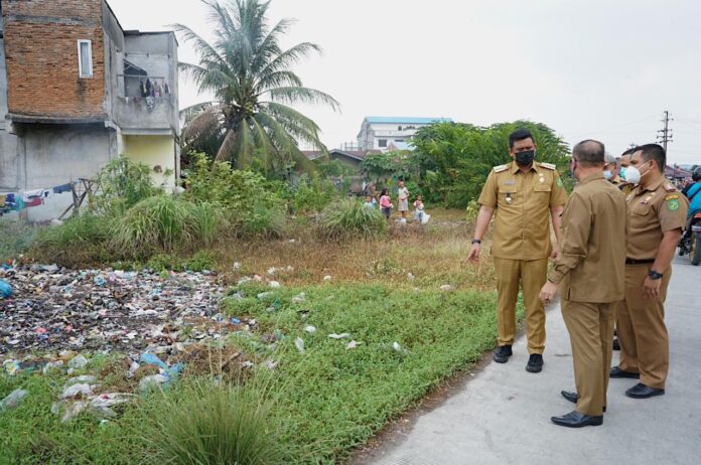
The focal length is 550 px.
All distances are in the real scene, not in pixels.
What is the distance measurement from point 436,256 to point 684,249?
4.86 meters

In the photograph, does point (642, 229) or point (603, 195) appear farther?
point (642, 229)

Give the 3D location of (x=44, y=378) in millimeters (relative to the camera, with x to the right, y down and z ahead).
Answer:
(-2266, 1086, 4059)

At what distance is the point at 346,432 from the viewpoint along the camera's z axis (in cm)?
322

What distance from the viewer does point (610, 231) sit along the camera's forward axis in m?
3.41

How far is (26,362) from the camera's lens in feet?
15.2

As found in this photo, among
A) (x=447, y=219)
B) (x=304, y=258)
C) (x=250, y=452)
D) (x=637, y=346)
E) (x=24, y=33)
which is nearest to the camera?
(x=250, y=452)

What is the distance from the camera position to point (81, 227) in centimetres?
991

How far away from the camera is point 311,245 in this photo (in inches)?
440

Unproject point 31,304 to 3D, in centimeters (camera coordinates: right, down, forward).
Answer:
(-383, 87, 658)

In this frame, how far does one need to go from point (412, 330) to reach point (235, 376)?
75.7 inches

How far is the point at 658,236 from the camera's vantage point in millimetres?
3998

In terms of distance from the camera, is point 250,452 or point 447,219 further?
point 447,219

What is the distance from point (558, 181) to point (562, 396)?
1.73 meters

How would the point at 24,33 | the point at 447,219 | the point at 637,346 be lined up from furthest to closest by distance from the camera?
1. the point at 447,219
2. the point at 24,33
3. the point at 637,346

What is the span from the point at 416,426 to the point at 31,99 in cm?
1492

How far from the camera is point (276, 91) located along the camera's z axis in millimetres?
22016

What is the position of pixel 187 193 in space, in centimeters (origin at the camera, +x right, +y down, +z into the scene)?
(-371, -88, 1248)

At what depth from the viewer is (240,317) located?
608cm

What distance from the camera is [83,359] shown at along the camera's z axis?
14.8ft

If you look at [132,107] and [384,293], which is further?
[132,107]

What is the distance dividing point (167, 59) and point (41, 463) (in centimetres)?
1750

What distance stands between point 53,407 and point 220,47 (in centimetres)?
2023
